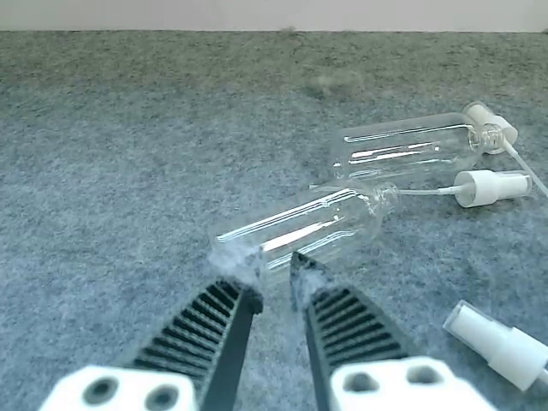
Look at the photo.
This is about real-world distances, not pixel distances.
Give me the direct distance from the spot at pixel (474, 101) to the spot at pixel (197, 235). Roughly is fine. Don't use digits.
twenty-three centimetres
Estimate, in the real 3D scene, the distance from the spot at pixel (288, 25) to the spot at pixel (301, 336). Roughly is fine. Don't use digits.
thirty-four centimetres
The spot at pixel (283, 46) or the spot at pixel (301, 336), which one's closer?
the spot at pixel (301, 336)
Say whether the spot at pixel (17, 27) is located less than 80 centimetres from the camera that shot this.
yes
In this picture, how far from the camera is the spot at pixel (197, 235)? Roughly is fine. Don't use digits.
twenty-four centimetres
please estimate depth for the spot at pixel (192, 199)
Roughly is fine. Don't use digits.
twenty-seven centimetres
How far is the spot at pixel (474, 101) from me, looking through this camera? Roughly is fine. Don't use digits.
thirty centimetres
What's the straight distance from the spot at pixel (192, 199) over to the spot at pixel (17, 27)? Roughly is fine. Don't use digits.
thirty-seven centimetres
